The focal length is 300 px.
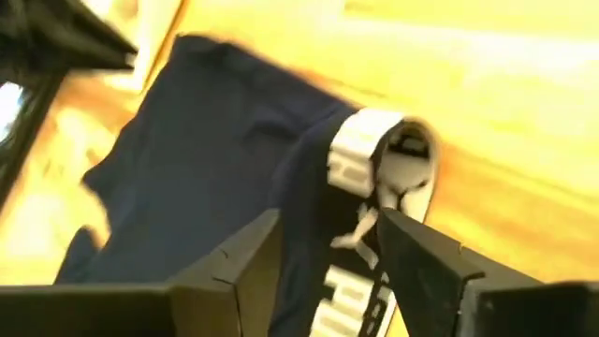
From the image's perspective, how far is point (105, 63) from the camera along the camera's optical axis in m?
0.242

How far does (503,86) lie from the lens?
0.141m

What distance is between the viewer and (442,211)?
142 millimetres

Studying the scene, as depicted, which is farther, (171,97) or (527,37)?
(171,97)

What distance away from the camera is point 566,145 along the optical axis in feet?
0.402

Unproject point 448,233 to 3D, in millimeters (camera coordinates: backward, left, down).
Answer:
(-139, -66, 29)

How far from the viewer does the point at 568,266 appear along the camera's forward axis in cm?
11.3

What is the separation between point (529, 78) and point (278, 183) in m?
0.141

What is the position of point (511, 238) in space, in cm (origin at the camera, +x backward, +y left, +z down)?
(-12.5, -8.6, 2.9)

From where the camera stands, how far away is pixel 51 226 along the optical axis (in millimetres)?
398

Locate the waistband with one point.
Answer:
(375, 153)

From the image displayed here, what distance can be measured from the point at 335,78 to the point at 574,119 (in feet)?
0.402

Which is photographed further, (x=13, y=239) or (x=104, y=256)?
(x=13, y=239)

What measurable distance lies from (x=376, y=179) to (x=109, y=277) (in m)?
0.276

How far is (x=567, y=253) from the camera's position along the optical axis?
11.5 centimetres

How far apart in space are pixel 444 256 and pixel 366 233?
3.43 inches

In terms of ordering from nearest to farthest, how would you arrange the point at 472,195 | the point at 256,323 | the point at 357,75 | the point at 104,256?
the point at 256,323 < the point at 472,195 < the point at 357,75 < the point at 104,256

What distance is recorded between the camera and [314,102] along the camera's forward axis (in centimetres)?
19.8
